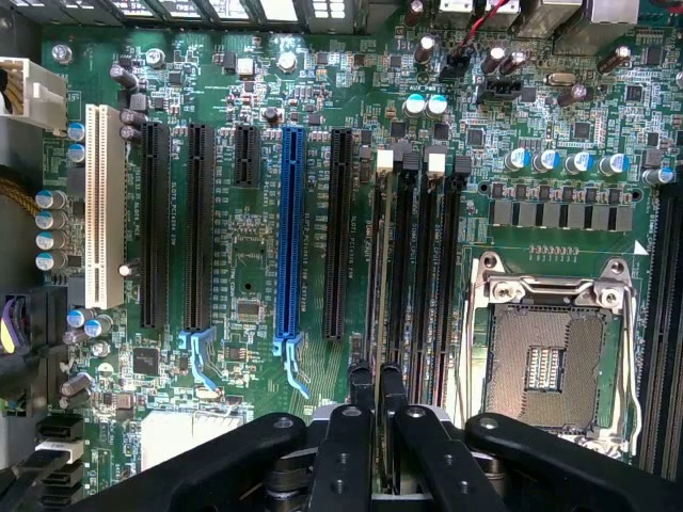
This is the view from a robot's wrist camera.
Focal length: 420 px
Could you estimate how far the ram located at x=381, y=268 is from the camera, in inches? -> It's about 7.2 inches away.
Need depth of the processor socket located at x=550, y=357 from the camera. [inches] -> 7.3 inches or so.
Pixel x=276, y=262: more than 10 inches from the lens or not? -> No.
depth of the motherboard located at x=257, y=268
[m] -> About 0.190 metres.
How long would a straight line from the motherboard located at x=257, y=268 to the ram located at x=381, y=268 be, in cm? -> roughly 5.6 centimetres
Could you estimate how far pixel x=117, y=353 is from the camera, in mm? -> Around 195 millimetres.
